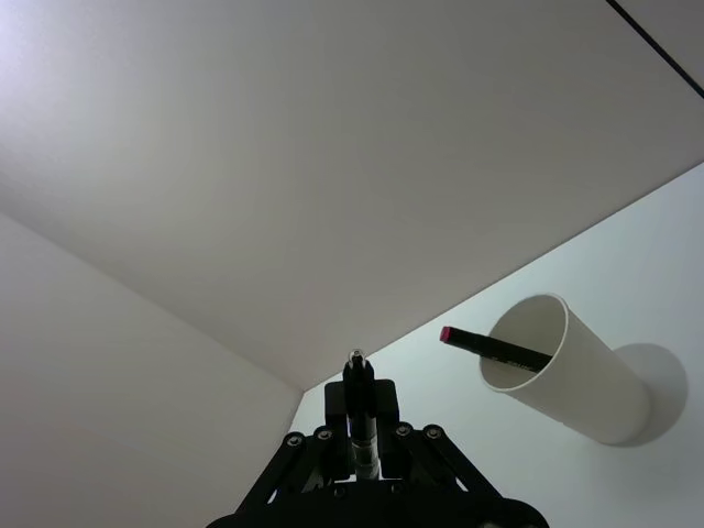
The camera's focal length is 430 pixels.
Tell me the distance from the viewpoint to point (x=369, y=509). (Unit: centimeters) Answer in JSON.
=> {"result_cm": 12.1}
Tell me the distance from the viewpoint to point (x=667, y=336). (Unit: centimeters) Answer in JSON.
=> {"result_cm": 32.2}
Tell me the distance from the viewpoint to point (x=532, y=45). (Unit: centimeters) Answer in JSON.
=> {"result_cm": 38.0}
Tell me the distance from the viewpoint to point (x=222, y=477). (Unit: centimeters) Answer in JSON.
=> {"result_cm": 75.4}
Tell me the distance from the viewpoint to point (x=679, y=492). (Unit: centimeters) Answer in JSON.
=> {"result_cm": 25.7}
Tell me the distance from the viewpoint to point (x=282, y=326). (Unit: centimeters) Answer in JSON.
=> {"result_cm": 77.1}
